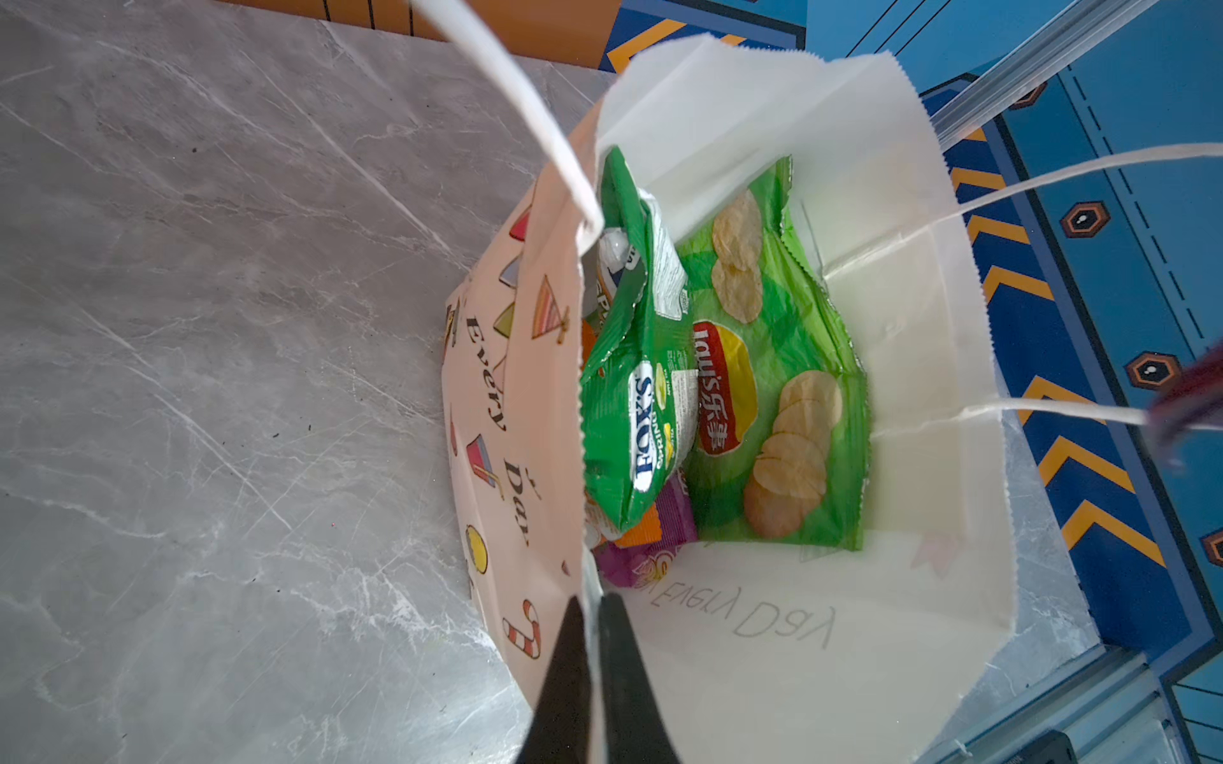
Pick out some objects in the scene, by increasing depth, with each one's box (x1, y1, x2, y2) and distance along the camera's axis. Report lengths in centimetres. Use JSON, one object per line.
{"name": "green snack bag", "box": [580, 148, 696, 531], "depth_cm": 15.0}
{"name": "green snack bag", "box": [678, 158, 869, 549], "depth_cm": 22.2}

